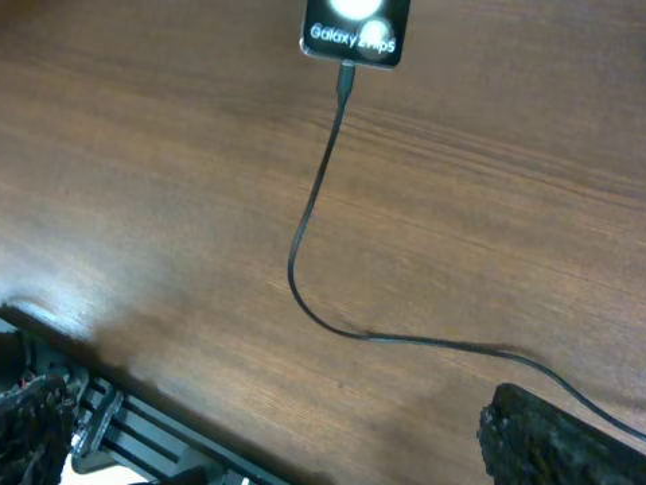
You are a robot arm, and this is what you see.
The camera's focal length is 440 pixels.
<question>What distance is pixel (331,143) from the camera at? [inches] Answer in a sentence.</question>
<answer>The distance from the camera to pixel (331,143) is 18.2 inches.</answer>
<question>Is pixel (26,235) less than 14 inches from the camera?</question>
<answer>no</answer>
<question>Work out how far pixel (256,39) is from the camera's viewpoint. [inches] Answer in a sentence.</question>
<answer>Relative to the camera, pixel (256,39) sits at a depth of 20.7 inches.</answer>
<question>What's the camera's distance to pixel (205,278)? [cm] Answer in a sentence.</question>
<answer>From where the picture was taken, pixel (205,278) is about 45.2 centimetres away.</answer>
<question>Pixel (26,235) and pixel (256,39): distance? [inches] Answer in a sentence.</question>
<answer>As the crow flies, pixel (26,235) to pixel (256,39) is 14.8 inches.</answer>
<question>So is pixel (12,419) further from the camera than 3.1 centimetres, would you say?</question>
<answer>yes</answer>
